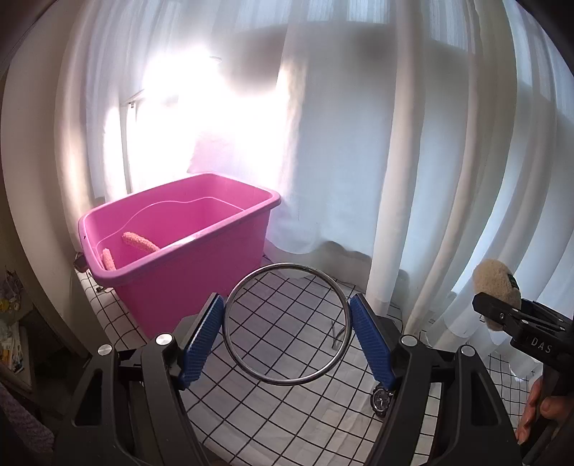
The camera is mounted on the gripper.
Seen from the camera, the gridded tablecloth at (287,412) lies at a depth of 248 millimeters.
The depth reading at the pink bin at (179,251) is 249 millimeters.
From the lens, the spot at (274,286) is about 472 millimeters away.
